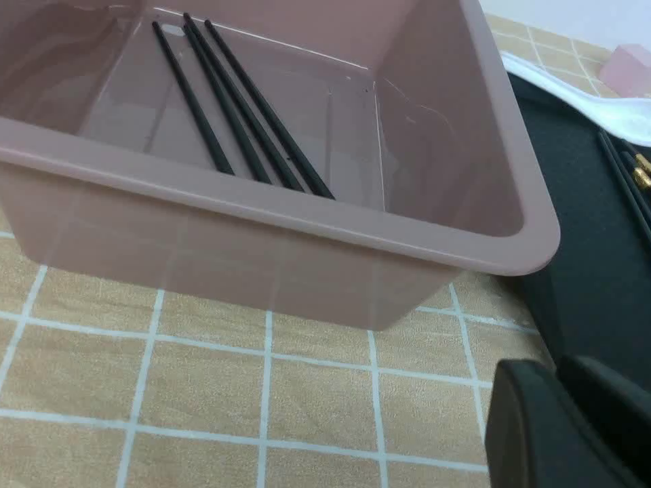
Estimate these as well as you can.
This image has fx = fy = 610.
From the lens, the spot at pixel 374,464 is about 24 centimeters away.
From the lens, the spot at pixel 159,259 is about 24 centimeters away.
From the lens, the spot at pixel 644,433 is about 9 centimeters away.
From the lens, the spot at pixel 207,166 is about 33 centimeters away.
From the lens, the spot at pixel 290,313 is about 27 centimeters away.
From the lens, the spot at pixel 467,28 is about 33 centimeters away.
